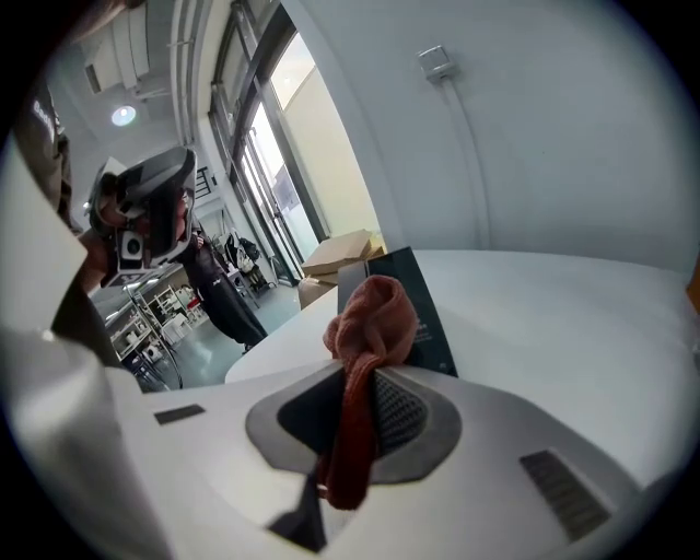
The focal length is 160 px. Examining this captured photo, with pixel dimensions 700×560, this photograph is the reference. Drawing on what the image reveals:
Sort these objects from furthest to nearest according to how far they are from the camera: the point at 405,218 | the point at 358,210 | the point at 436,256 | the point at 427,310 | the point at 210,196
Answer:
the point at 210,196 > the point at 358,210 > the point at 405,218 > the point at 436,256 > the point at 427,310

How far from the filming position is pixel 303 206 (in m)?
1.364

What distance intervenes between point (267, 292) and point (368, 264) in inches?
138.64

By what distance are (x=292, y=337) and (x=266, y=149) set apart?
6.756 ft

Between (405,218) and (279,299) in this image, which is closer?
(405,218)

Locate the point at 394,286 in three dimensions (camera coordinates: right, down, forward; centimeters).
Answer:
(2.8, 0.6, 10.9)

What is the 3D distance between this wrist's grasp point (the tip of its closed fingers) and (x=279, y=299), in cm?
291.8

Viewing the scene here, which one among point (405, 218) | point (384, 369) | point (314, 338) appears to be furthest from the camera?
point (405, 218)

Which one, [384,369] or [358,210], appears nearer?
[384,369]

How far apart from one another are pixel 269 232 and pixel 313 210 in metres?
1.512

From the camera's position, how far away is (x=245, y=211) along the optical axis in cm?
299.1

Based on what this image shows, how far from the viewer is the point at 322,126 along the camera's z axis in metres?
0.891

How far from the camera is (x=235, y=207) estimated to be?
2.894 meters

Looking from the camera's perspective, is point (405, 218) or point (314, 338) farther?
point (405, 218)

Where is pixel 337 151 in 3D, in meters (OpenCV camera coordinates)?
(-0.106, -0.844, 0.945)

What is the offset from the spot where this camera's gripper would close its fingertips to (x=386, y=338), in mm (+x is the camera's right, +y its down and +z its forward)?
(29, -13, -4)

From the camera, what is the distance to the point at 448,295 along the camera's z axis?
27.6 cm

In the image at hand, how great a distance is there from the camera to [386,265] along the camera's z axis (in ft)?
0.740

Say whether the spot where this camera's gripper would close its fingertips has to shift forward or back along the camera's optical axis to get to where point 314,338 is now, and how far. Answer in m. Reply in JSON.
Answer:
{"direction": "forward", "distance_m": 0.219}

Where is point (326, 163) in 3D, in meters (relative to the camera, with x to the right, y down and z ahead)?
(-0.197, -0.838, 1.064)

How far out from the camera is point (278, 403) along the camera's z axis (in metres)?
0.055

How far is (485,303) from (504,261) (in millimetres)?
136

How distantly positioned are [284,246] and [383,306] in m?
2.298

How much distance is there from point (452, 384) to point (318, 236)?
4.966ft

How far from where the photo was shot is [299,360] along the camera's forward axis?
0.288m

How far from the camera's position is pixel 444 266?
1.163ft

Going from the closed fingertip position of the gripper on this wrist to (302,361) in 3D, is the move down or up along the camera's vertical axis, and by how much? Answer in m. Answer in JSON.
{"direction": "down", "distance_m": 0.105}
